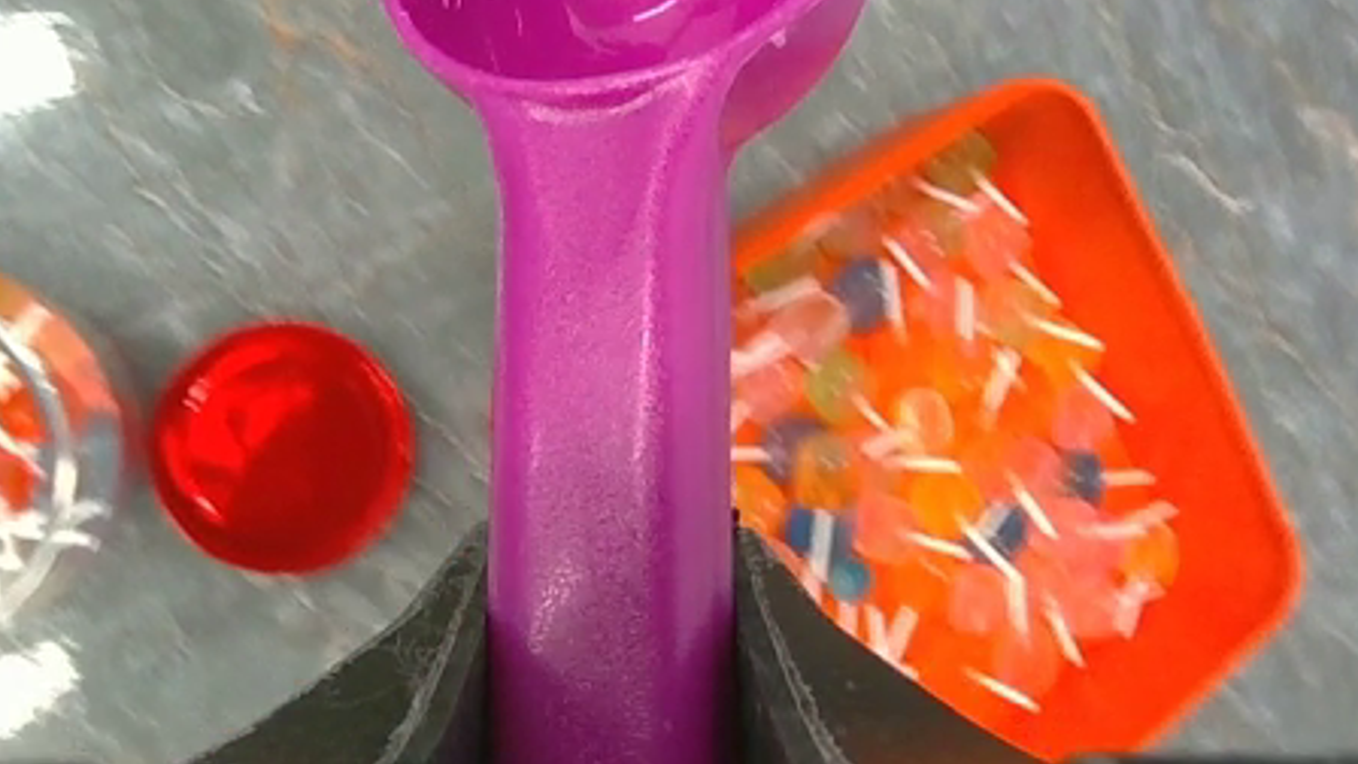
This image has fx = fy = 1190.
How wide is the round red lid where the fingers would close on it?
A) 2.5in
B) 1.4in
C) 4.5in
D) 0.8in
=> A
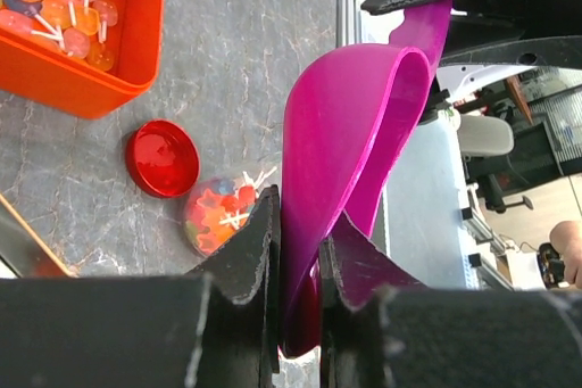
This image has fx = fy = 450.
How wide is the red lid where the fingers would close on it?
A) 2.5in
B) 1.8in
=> A
